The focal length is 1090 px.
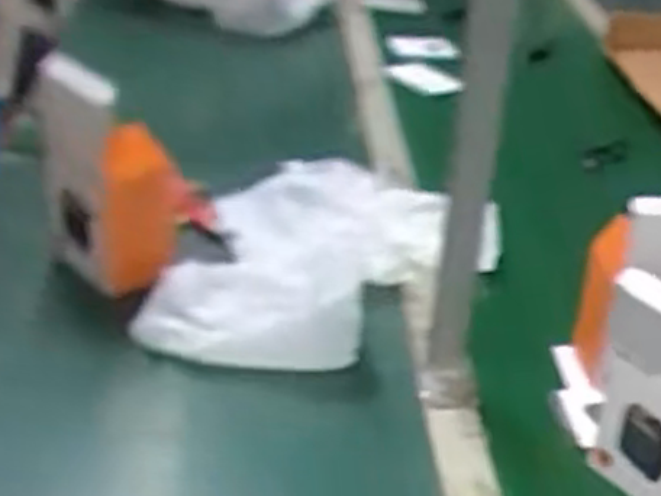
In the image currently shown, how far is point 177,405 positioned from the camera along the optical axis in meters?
0.82

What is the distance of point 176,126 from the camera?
5.577 ft

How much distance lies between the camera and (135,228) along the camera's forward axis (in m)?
0.97

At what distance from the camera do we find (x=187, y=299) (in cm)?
88.8

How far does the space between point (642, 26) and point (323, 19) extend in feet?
1.77

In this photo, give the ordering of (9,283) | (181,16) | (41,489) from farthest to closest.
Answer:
(181,16) → (9,283) → (41,489)

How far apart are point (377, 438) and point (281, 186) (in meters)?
0.34

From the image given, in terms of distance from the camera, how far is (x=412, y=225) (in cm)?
102.7

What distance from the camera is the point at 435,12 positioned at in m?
1.86

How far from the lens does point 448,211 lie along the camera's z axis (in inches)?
40.72

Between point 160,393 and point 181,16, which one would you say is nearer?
point 160,393

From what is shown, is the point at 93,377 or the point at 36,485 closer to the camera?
the point at 36,485

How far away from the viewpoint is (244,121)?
5.392 feet

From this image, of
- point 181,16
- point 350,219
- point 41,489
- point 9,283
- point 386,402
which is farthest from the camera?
point 181,16

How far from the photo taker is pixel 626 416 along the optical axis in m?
0.75

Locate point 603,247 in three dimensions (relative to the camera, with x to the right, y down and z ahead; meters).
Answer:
(0.214, -0.001, 0.840)

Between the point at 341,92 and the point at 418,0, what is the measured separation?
16.61 inches

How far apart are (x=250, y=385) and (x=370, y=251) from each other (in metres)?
0.21

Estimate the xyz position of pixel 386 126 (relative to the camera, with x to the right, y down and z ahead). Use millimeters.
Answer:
(80, -171, 1559)

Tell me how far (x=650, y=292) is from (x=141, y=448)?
36.5 centimetres

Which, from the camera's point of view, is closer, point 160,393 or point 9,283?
point 160,393

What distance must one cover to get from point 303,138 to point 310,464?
908 mm

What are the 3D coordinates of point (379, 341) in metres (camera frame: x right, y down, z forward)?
(0.038, 0.073, 0.853)
